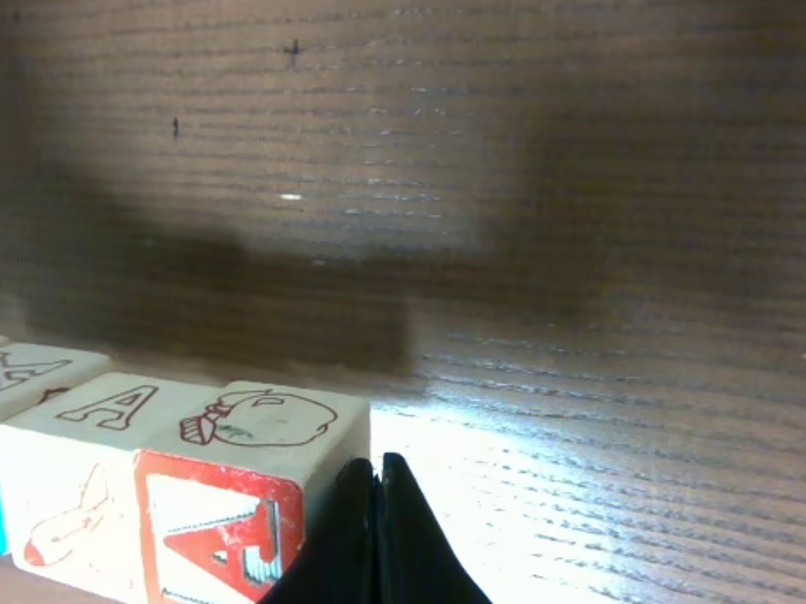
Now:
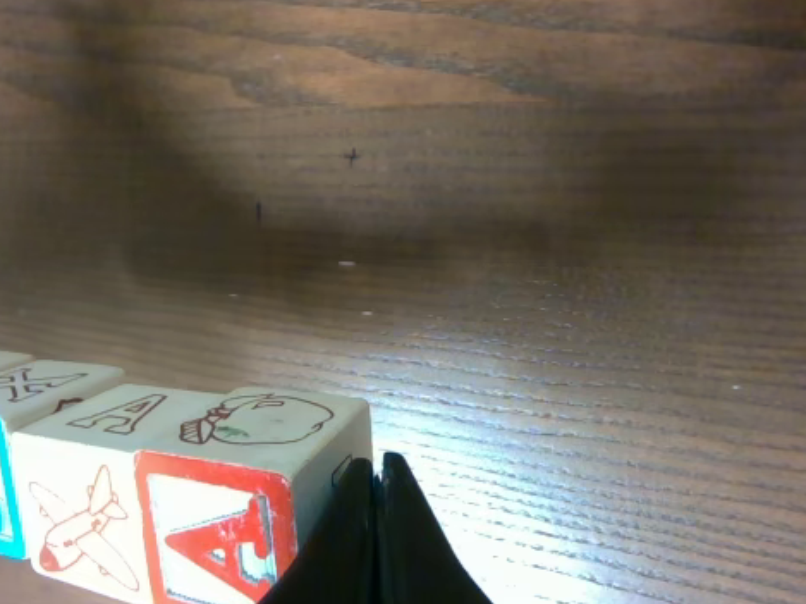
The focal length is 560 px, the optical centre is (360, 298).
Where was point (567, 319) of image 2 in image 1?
[582, 266]
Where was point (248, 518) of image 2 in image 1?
moved
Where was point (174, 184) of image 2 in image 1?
[68, 97]
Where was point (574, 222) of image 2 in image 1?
[595, 134]
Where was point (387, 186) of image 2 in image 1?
[341, 90]
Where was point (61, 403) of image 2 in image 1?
moved
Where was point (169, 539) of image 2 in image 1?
moved
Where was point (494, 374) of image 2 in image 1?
[483, 339]
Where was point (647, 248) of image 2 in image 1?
[694, 168]
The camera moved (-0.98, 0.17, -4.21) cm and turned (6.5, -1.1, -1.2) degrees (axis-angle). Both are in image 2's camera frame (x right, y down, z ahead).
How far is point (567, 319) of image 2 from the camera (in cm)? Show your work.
Same point in image 1: (582, 266)
Lens distortion: small
Without the rotation = (582, 266) rotated by (-6.5, 1.1, 1.2) degrees = (595, 334)
Shift in x = 595 − 567 = 28 px
Pixels from centre = 595 − 360 = 235 px
Depth = (focal length × move right − pixels from centre × move ahead) ÷ shift = (560 × (-0.98) − 235 × (-4.21)) ÷ 28 = (-548.8 − (-989.35)) ÷ 28 = 440.55 ÷ 28 = 15.7 cm
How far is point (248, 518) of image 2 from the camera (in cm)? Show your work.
Same point in image 1: it moved, so can't triangulate
Depth by eye ≈ 8.4 cm
